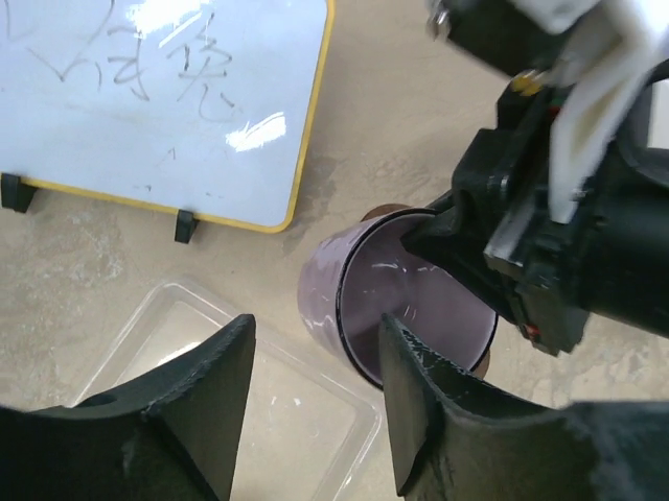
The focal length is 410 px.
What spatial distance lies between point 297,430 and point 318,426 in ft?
0.064

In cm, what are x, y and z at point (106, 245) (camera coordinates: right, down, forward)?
(-21.9, -0.8, 37.9)

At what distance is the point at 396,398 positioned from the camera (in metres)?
0.107

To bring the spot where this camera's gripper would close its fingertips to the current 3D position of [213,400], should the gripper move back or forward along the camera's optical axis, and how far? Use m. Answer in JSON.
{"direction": "back", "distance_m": 0.055}

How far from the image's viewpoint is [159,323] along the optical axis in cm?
37.3

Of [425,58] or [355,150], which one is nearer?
[355,150]

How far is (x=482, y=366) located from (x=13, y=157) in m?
0.473

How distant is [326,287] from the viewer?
19.6 centimetres

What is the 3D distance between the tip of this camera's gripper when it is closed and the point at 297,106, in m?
0.248

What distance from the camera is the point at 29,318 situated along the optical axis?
0.356m

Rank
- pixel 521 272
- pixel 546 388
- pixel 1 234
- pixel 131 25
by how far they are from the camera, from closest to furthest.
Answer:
pixel 521 272 → pixel 131 25 → pixel 1 234 → pixel 546 388

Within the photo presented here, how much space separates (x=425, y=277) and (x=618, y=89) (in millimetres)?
157

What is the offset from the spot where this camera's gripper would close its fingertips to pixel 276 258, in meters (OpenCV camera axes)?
(-0.054, -0.021, 0.255)

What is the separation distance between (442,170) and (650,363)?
0.317 m

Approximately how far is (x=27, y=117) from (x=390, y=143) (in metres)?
0.336

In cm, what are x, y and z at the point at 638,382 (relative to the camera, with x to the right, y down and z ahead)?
(32.8, 14.1, 44.1)

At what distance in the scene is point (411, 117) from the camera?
46.0 centimetres

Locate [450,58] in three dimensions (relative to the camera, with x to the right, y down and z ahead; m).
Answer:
(0.133, -0.235, 0.486)

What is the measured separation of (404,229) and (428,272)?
4.8 centimetres

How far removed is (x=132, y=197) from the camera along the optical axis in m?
0.364

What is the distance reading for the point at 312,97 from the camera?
343 millimetres

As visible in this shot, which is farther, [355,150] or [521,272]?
[355,150]

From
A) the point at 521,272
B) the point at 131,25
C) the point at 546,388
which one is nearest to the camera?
the point at 521,272

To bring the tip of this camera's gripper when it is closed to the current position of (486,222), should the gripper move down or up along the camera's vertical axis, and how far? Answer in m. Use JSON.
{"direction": "up", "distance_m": 0.035}

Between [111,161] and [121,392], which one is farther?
[111,161]

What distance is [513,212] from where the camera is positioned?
11.8cm

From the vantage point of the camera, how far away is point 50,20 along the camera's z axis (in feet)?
1.022
